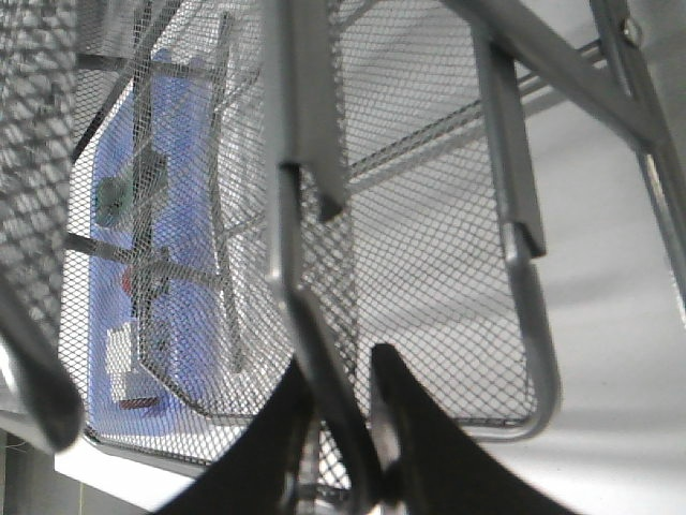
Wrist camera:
The distance between the camera and pixel <540, 469> comes out to 7.5 inches.
Pixel <288, 445> lies at a distance from pixel <540, 469> of about 5.8 inches.
The z-distance from the camera to pixel <451, 241> is 8.7 inches.
The depth offset of pixel <131, 226> relative to pixel <353, 456> is 7.9 inches.
Seen from the camera, of pixel <681, 332> and pixel <288, 445> the further one is pixel <681, 332>.
Pixel <264, 85> sits 3.4 inches from the camera.
